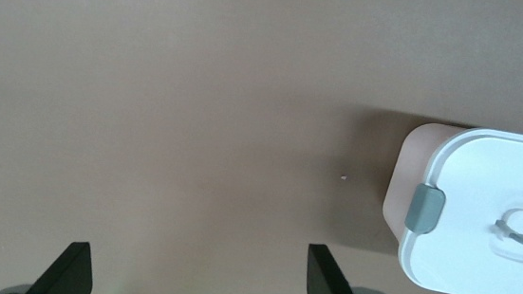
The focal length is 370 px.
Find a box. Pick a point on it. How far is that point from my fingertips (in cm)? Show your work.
Where the fingertips would meet: at (199, 263), depth ≈ 16.4 cm
Box: at (461, 220), depth ≈ 47.9 cm
Ahead = object depth − fingertip depth = 47.9 − 16.4 = 31.5 cm
Right of the fingertips ≈ 32.5 cm
Down from the fingertips ≈ 6.4 cm
Distance = √(ahead² + right² + down²) = √(31.5² + 32.5² + 6.4²) = 45.7 cm
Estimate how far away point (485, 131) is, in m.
0.46
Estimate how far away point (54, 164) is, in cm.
64.9
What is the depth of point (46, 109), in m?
0.62
